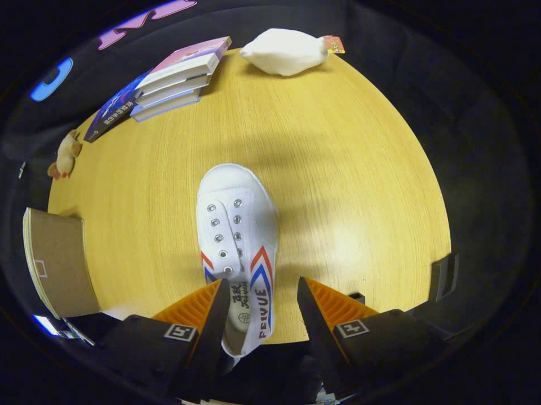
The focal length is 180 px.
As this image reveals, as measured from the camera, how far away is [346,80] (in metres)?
0.273

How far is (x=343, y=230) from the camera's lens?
20.6 cm

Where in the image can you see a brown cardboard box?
[61, 265]

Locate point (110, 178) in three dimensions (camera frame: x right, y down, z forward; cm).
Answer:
(-33.0, -6.4, 27.4)

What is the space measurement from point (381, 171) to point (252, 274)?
22.1 cm

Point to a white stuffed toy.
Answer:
[287, 50]

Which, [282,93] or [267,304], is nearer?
[267,304]

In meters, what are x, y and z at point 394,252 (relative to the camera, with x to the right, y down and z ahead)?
(0.159, 0.071, 0.189)

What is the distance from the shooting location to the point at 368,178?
0.718 ft

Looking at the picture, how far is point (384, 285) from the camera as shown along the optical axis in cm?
18.0

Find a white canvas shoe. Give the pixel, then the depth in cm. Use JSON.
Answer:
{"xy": [235, 225], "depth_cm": 18.2}

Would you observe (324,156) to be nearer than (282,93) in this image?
Yes

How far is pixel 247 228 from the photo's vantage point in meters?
0.180

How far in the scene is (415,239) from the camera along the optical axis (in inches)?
7.43

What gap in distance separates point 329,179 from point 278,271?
0.472ft

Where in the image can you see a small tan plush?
(66, 155)

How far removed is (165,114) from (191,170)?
19.4cm

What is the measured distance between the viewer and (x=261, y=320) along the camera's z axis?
0.145 m

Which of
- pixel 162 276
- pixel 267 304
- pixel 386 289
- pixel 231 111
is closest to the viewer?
pixel 267 304

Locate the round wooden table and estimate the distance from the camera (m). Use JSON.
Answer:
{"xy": [349, 169], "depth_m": 0.225}

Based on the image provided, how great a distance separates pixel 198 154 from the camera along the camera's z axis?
0.838 feet

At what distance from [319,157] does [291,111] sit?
107mm
